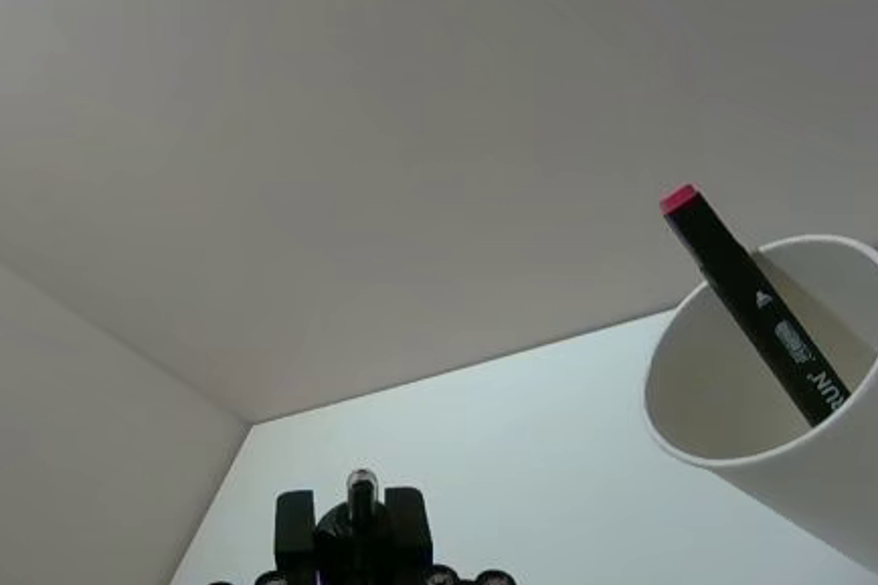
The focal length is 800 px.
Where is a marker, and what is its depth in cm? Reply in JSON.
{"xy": [737, 280], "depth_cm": 28.7}
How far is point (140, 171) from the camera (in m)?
0.601
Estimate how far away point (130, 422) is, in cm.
85.7
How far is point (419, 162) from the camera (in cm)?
48.2
